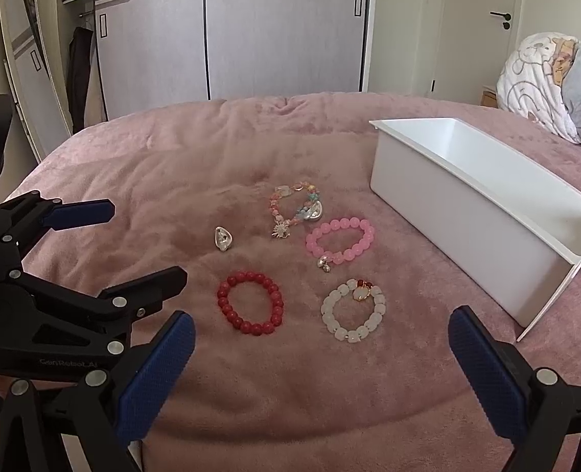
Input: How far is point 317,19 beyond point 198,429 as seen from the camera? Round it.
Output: 125 cm.
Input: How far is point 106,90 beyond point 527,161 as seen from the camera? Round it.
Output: 115 cm.
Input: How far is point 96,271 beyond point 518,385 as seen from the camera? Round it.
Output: 23 cm.
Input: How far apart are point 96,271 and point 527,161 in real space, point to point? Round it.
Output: 54 cm.
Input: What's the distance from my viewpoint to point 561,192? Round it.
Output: 28 cm.
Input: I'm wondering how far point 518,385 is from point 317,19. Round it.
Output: 186 cm.
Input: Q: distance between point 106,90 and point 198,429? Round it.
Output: 192 cm.
